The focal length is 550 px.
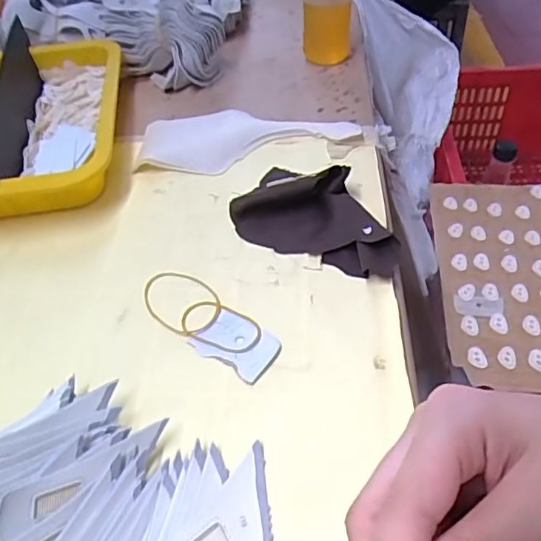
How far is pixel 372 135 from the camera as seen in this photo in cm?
49.7

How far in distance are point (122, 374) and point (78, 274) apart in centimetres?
9.8

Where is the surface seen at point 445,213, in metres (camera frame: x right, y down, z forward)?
(0.229, -0.075, 0.723)

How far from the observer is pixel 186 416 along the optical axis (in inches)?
12.25

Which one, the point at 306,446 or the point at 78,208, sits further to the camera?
the point at 78,208

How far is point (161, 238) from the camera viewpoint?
416mm

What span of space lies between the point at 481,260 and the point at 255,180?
33.5 cm

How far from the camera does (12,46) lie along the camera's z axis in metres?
0.54

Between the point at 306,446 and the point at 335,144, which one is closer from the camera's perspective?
the point at 306,446

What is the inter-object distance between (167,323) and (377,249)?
0.15 m

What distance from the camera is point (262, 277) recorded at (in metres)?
0.38

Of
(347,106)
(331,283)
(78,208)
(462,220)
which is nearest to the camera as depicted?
(331,283)

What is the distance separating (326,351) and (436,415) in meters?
0.15

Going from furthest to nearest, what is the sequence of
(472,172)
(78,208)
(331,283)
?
(472,172)
(78,208)
(331,283)

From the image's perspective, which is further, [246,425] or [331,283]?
[331,283]

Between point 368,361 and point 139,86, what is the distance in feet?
1.33

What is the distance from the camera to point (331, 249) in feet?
1.28

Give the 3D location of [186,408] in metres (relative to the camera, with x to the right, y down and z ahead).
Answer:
(-0.048, 0.079, 0.315)

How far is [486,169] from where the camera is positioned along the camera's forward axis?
109.9 centimetres

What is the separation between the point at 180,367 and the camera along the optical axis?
1.111 feet

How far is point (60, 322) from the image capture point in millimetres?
377

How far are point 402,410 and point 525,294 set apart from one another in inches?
15.01

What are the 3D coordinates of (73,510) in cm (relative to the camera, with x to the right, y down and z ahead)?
(-9.4, 11.4, 26.3)
